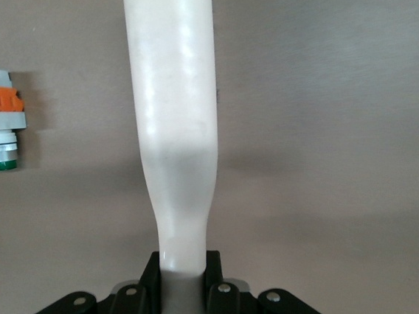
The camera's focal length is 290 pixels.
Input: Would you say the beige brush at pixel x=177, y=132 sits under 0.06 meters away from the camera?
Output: No.
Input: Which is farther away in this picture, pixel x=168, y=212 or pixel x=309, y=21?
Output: Pixel x=309, y=21.
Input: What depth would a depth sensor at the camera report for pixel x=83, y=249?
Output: 0.257 meters.
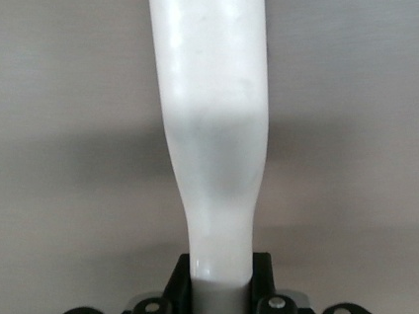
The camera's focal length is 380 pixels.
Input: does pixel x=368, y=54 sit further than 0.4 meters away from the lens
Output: No.
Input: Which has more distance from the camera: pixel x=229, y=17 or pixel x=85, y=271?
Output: Pixel x=85, y=271.
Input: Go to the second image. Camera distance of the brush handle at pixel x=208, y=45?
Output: 0.130 meters.
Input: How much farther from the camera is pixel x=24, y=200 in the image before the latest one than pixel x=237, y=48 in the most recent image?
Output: 0.128 meters.
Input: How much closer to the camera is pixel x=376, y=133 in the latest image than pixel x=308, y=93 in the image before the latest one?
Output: 0.041 meters.
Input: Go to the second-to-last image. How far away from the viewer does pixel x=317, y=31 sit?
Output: 0.198 meters.
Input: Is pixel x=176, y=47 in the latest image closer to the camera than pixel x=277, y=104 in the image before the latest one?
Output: Yes.
